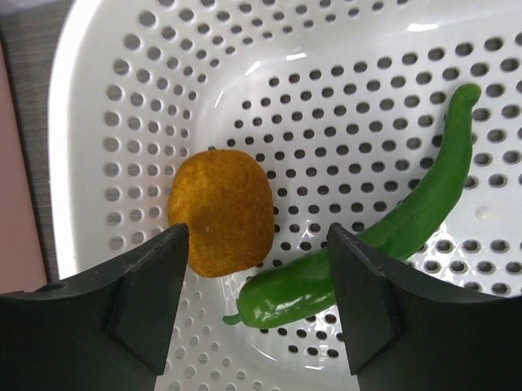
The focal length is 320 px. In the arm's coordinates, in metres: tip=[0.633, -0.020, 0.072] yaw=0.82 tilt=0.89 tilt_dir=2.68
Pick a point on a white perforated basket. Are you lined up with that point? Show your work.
White perforated basket: pixel (332, 90)
Where the gripper would land if lowered vertically: (265, 229)
Gap right in the image: about 0.029 m
Gap up in the image: about 0.076 m
Image right, in the arm's axes = (cos(yaw), sin(yaw)) = (cos(0.82), sin(0.82)) = (0.682, 0.731)
Image up, in the arm's axes = (-sin(yaw), cos(yaw)) = (-0.731, 0.682)
Move = gap right * image right + gap up * image up = 0.029 * (0.682, 0.731) + 0.076 * (-0.731, 0.682) = (-0.036, 0.073) m
New position = tip + move = (0.633, -0.020) + (-0.036, 0.073) = (0.597, 0.053) m
Distance to move = sqrt((-0.036)^2 + 0.073^2) = 0.081 m
Lined up (within 0.02 m)? 0.081 >= 0.02, so no
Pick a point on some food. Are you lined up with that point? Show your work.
Food: pixel (222, 195)
Where the gripper would land if lowered vertically: (265, 229)
Gap right in the image: about -0.018 m
Gap up in the image: about 0.018 m
Image right, in the arm's axes = (cos(yaw), sin(yaw)) = (cos(0.82), sin(0.82)) = (0.682, 0.731)
Image up, in the arm's axes = (-sin(yaw), cos(yaw)) = (-0.731, 0.682)
Move = gap right * image right + gap up * image up = -0.018 * (0.682, 0.731) + 0.018 * (-0.731, 0.682) = (-0.025, -0.001) m
New position = tip + move = (0.633, -0.020) + (-0.025, -0.001) = (0.608, -0.021) m
Distance to move = sqrt((-0.025)^2 + (-0.001)^2) = 0.025 m
Lined up (within 0.02 m)? 0.025 >= 0.02, so no
